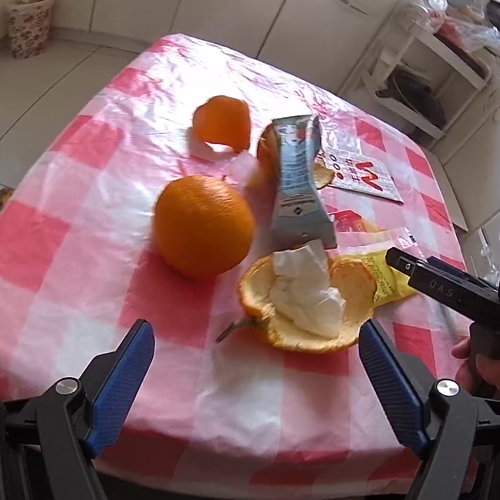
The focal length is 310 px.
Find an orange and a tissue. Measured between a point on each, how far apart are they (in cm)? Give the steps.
Orange: at (204, 225), depth ≈ 18.7 cm
Tissue: at (302, 294), depth ≈ 21.1 cm
Gap across the image ≈ 7.8 cm
Depth gap = 21.1 − 18.7 = 2.4 cm
Straight-line distance = √(gap across the image² + depth gap²) = √(7.8² + 2.4²) = 8.2 cm
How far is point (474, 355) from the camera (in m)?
0.192
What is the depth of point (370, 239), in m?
0.306
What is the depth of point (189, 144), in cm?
28.2
